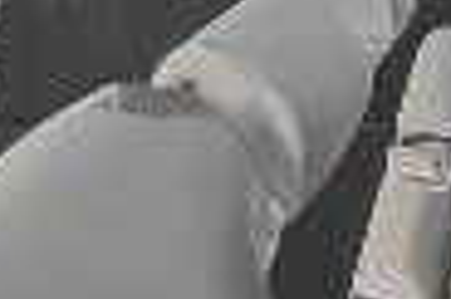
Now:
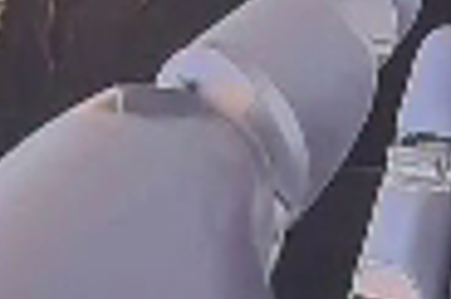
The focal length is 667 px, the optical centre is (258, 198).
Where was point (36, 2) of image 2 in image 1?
out of view
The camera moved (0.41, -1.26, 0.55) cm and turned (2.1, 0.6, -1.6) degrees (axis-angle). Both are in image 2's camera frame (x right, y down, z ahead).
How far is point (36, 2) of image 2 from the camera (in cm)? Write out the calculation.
In image 1: out of view, so can't triangulate
Estimated depth ~ 124.7 cm
